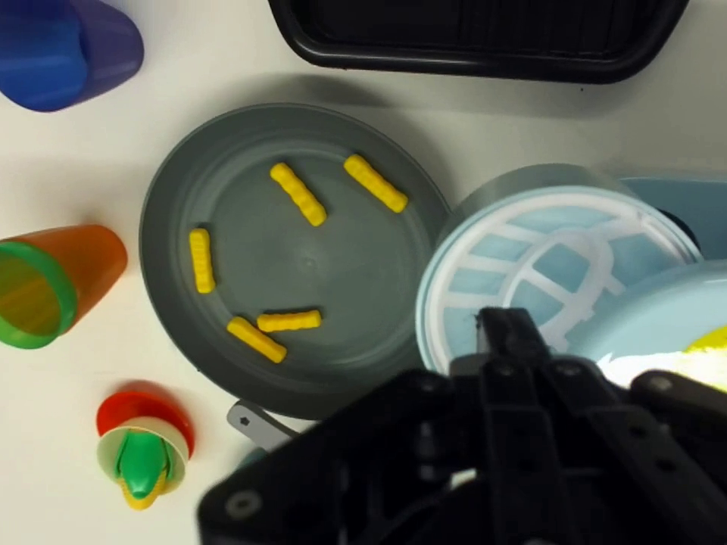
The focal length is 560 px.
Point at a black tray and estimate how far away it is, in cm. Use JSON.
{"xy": [556, 40], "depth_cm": 35.7}
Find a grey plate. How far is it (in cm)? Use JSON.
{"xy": [341, 267], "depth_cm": 43.8}
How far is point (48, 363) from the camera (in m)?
0.529
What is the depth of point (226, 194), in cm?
43.0
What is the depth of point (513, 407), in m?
0.105
